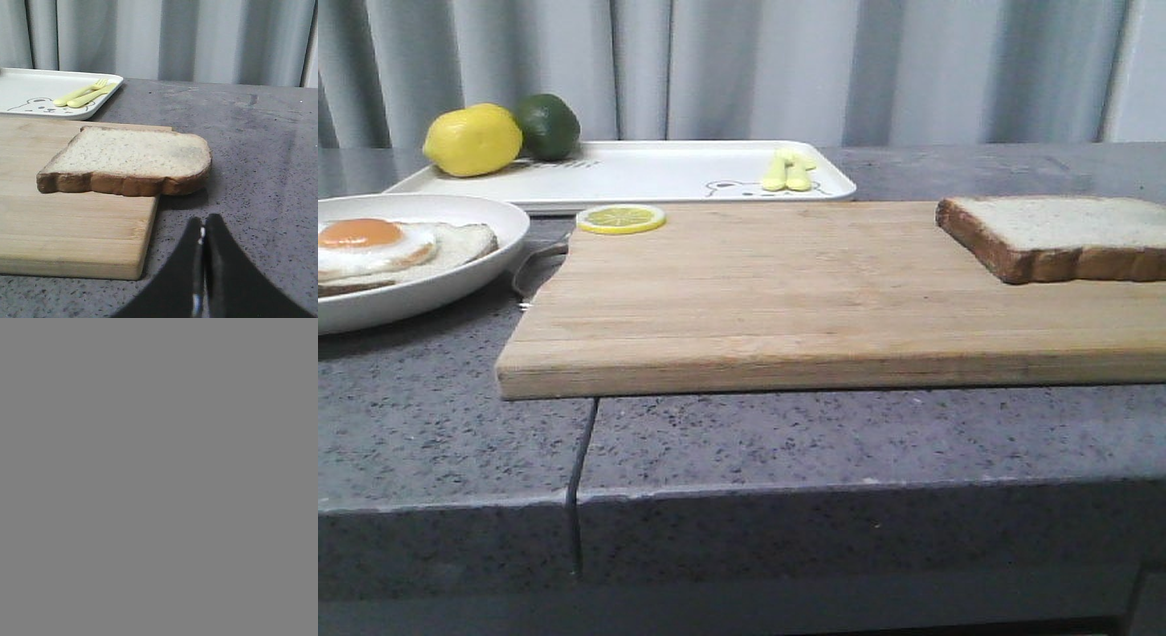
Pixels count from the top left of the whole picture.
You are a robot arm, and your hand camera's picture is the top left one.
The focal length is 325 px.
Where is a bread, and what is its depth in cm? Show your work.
Position in the image: (128, 161)
Opposite edges: (52, 157), (210, 163)
Size in the image = √((210 - 52)² + (163 - 157)²) = 158 px
True size ≈ 13.8 cm
Depth = focal length × true size / size in the image = 325 × 13.8 / 158 = 28.4 cm
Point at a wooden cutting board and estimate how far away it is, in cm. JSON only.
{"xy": [65, 226], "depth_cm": 22.9}
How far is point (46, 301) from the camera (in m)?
0.193
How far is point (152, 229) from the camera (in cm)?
25.6
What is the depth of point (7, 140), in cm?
35.0
